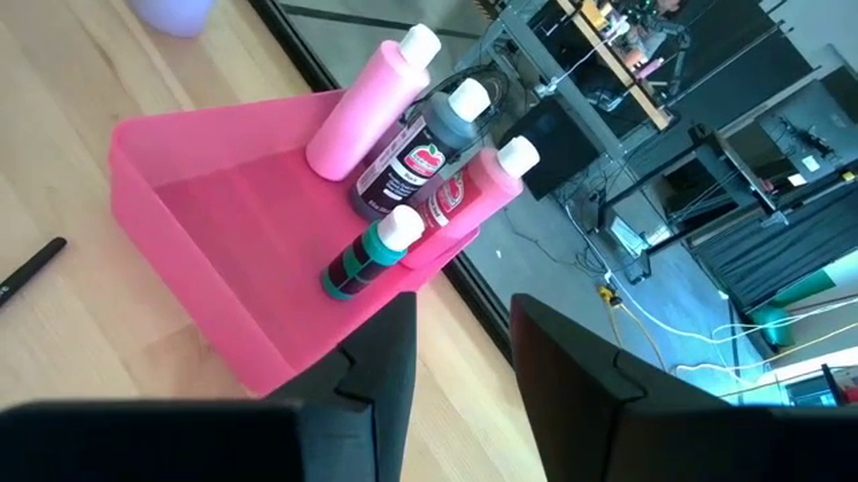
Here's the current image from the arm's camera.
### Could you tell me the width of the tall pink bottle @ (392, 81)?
approximately 1.7 inches

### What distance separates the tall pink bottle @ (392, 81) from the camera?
approximately 13.7 inches

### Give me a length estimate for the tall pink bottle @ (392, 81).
approximately 6.4 inches

